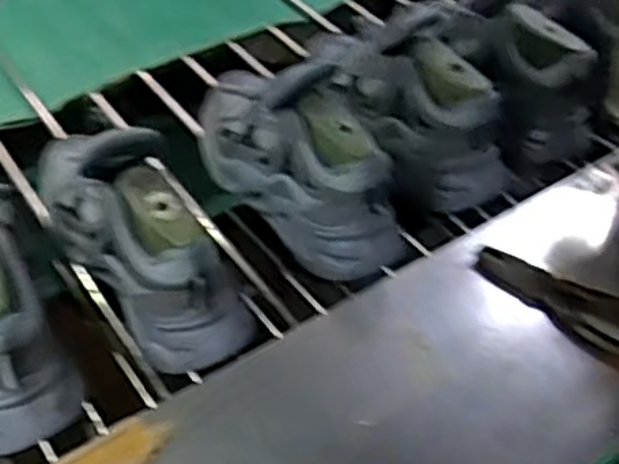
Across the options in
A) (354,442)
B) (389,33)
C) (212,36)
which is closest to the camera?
(354,442)

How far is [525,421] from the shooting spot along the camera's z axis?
2.279ft

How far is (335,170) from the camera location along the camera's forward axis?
0.759 m

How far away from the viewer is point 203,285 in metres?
0.659

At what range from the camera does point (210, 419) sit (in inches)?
25.34

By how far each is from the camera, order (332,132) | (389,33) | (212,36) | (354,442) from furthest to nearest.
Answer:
(212,36) → (389,33) → (332,132) → (354,442)

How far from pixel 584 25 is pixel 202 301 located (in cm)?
60.0

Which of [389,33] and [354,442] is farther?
[389,33]

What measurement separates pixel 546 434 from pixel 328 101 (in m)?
0.351

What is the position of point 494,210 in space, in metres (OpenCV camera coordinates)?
(0.199, -0.024, 0.891)

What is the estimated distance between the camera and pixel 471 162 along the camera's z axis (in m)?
0.845

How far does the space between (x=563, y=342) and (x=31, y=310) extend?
0.454 m

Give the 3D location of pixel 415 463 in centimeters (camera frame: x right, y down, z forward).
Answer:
(8.2, 18.1, 64.2)

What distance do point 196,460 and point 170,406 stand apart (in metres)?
0.051

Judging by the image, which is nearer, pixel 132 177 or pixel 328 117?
pixel 132 177

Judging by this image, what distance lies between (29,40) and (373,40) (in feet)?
1.589

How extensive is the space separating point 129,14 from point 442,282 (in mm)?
648

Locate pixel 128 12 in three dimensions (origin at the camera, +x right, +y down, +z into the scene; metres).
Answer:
(-0.262, -0.316, 1.149)

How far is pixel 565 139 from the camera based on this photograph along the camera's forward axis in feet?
3.090

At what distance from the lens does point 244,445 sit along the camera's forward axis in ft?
2.076

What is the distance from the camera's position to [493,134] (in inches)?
33.06

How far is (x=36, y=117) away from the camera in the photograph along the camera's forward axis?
0.958m
